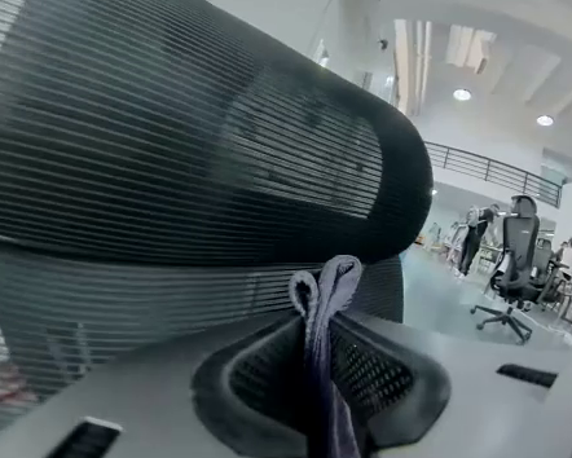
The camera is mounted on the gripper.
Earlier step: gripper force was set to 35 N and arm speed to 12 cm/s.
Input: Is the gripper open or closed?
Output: Closed on a cloth
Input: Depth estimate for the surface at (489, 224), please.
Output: 274 cm
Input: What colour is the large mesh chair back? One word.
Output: Black
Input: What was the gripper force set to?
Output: The gripper force was set to 35 N.
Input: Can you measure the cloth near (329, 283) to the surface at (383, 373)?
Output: 5 cm
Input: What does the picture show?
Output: A gripper holds a greyish-purple cloth in front of a black mesh office chair, with people and another office chair in a bright room behind.
